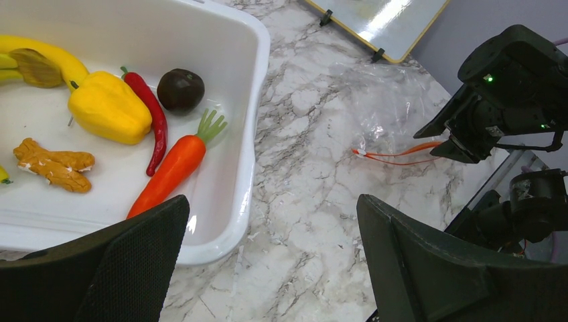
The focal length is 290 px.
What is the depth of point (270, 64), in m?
0.556
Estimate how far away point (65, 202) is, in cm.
33.1
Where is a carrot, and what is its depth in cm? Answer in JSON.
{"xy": [184, 157], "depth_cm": 36.7}
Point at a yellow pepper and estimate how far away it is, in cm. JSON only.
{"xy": [109, 111], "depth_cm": 34.2}
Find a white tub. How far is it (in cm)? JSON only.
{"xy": [157, 36], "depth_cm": 38.6}
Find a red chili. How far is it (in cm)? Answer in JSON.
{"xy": [160, 127], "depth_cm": 39.0}
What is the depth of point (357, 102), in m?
0.584
